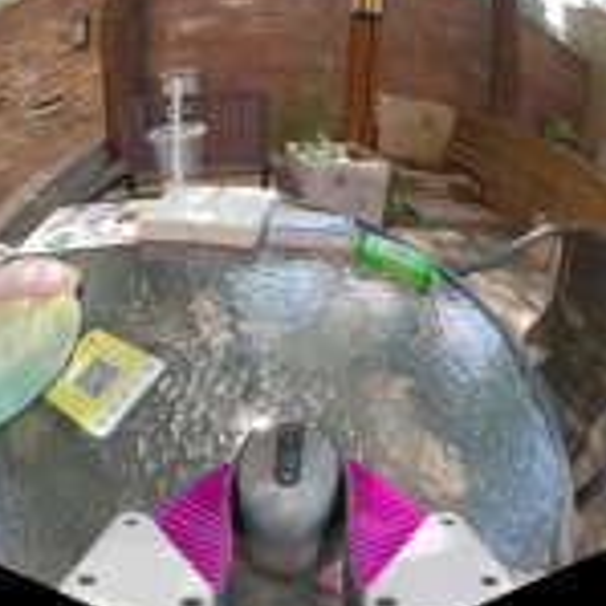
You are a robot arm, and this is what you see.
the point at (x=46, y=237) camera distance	419 mm
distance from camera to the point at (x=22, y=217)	1330 mm
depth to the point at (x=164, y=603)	53 mm
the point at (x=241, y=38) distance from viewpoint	2462 mm
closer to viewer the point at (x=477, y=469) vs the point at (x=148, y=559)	The point at (x=148, y=559)
